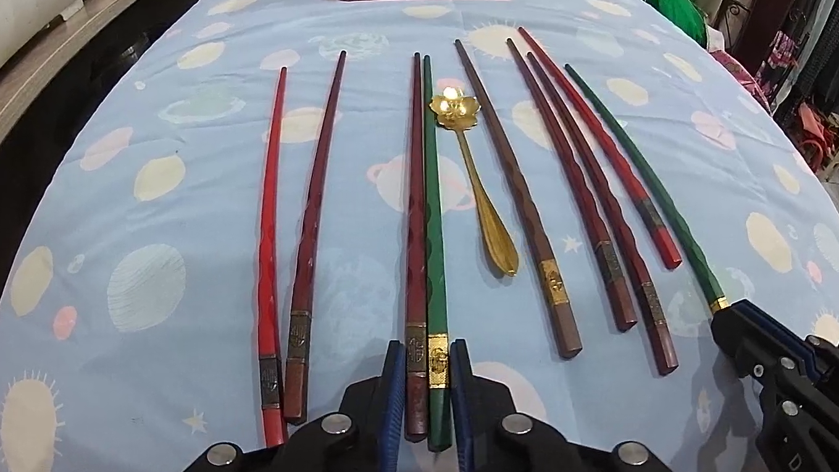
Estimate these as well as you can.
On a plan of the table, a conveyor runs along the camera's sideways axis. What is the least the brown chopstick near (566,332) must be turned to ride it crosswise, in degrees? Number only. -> 15
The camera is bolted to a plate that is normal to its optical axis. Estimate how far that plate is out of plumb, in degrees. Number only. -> 55
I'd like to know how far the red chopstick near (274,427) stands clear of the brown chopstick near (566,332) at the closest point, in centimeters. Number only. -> 9
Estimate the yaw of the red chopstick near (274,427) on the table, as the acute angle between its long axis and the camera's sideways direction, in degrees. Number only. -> 81
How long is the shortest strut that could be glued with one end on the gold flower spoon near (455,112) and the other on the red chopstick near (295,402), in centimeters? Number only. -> 5
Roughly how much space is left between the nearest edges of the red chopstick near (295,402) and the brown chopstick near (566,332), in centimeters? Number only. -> 6
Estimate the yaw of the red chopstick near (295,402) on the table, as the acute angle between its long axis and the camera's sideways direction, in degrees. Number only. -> 90
